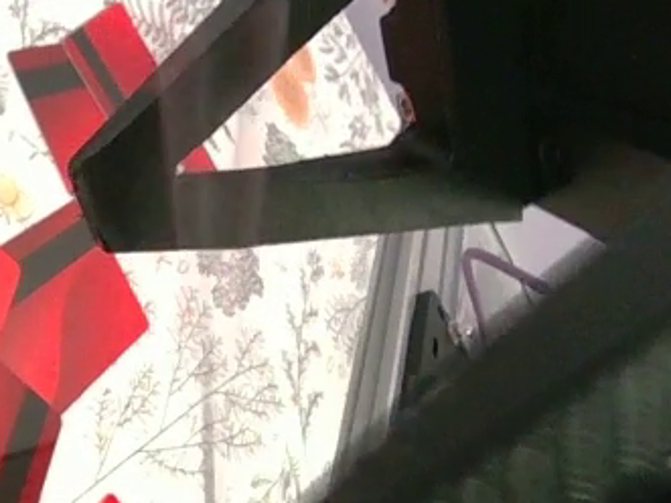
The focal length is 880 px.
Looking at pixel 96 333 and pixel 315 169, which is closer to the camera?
pixel 315 169

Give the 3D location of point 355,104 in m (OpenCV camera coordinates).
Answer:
(0.011, -0.095, 0.584)

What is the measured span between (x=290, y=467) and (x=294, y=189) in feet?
0.863

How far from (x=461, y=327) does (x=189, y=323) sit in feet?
1.009

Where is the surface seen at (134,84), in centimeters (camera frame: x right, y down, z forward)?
(-8.2, -6.7, 35.0)

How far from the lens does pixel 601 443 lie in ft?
0.188

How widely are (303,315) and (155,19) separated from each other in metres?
0.154

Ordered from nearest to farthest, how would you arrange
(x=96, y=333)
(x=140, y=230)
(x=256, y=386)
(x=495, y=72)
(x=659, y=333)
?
(x=659, y=333) < (x=140, y=230) < (x=495, y=72) < (x=96, y=333) < (x=256, y=386)

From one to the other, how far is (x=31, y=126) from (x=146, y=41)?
0.098 m

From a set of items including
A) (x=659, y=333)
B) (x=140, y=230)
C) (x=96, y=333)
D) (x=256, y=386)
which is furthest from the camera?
(x=256, y=386)

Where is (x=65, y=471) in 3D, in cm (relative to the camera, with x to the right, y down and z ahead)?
(-8.1, 6.6, 25.4)

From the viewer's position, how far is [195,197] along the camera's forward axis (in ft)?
0.403

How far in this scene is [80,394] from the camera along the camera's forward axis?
0.885ft

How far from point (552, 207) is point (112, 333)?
0.179 meters

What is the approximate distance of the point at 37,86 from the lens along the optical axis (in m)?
0.295

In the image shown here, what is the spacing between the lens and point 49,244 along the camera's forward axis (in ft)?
0.910

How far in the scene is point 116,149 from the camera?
0.115 m

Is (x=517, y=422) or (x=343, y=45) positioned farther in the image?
(x=343, y=45)

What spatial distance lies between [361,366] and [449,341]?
117 millimetres

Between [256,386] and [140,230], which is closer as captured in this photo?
[140,230]

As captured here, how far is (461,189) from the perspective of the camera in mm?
149

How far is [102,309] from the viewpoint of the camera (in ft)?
0.958

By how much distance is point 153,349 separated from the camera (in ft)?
1.021
